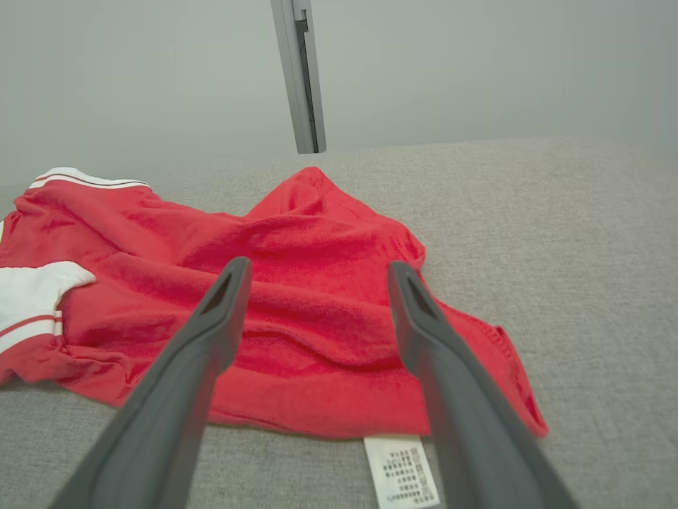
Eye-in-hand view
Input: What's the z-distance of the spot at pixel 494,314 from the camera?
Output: The spot at pixel 494,314 sits about 204 mm away.
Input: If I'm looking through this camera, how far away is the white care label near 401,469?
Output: Close to 148 mm.
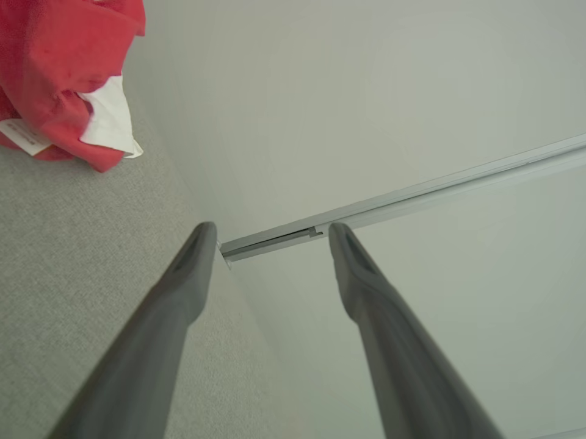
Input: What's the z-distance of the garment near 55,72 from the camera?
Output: The garment near 55,72 sits about 134 mm away.
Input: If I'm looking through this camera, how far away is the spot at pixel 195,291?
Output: Close to 79 mm.
